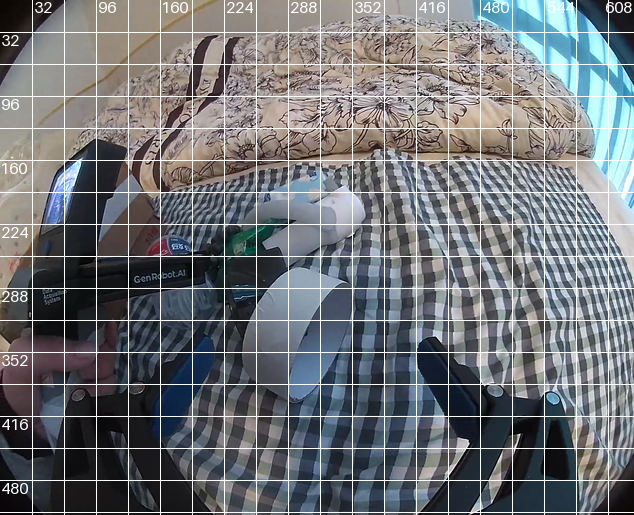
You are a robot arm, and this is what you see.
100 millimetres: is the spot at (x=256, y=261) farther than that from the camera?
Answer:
Yes.
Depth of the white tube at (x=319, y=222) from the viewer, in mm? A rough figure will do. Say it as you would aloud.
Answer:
Two hundred five millimetres.
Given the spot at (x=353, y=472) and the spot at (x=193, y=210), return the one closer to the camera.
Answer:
The spot at (x=353, y=472).
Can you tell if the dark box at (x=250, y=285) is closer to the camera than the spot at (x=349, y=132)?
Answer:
Yes.
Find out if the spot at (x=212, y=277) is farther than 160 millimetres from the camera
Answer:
Yes.
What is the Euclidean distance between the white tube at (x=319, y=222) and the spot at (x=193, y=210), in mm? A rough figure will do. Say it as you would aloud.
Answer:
Two hundred forty-eight millimetres.
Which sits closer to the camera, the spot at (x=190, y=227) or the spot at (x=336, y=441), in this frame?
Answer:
The spot at (x=336, y=441).
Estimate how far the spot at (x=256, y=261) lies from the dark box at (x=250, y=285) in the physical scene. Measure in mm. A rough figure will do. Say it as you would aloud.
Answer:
Eighteen millimetres.
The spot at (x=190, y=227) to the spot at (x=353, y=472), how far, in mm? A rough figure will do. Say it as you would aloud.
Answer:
Three hundred forty millimetres.
